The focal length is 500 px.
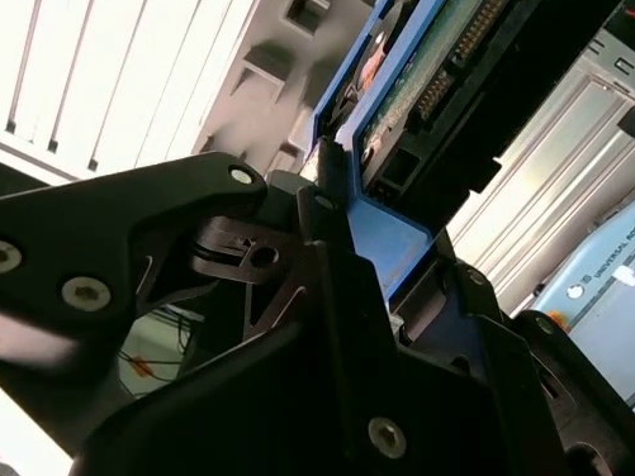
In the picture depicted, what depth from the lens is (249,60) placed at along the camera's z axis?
395 millimetres

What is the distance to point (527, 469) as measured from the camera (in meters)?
0.072

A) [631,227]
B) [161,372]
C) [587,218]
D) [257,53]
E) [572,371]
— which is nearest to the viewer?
[572,371]

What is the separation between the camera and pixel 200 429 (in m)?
0.062

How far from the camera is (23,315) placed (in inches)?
2.53

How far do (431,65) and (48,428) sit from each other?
11.1 centimetres

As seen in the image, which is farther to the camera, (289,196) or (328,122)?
(328,122)

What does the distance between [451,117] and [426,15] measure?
35 mm

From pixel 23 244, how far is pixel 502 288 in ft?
1.768

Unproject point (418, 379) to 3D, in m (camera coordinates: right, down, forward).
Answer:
(0.017, 0.024, 0.085)

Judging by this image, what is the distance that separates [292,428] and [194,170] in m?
0.058

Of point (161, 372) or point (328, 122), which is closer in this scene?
point (328, 122)

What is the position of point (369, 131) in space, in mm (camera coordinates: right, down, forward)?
(16, -33, 153)

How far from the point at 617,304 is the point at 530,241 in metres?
0.115

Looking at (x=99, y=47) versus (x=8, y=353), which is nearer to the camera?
(x=8, y=353)

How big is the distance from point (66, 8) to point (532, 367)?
0.464 metres

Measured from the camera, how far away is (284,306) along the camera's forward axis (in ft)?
0.325

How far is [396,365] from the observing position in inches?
3.08

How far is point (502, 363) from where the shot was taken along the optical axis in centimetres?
9.2

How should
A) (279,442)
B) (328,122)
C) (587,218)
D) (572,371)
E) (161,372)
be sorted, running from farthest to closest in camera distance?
(161,372), (587,218), (328,122), (572,371), (279,442)

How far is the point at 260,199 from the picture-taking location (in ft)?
0.360

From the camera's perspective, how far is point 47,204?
8.0cm

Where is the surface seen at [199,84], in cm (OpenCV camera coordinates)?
(-10.5, -13.7, 44.8)
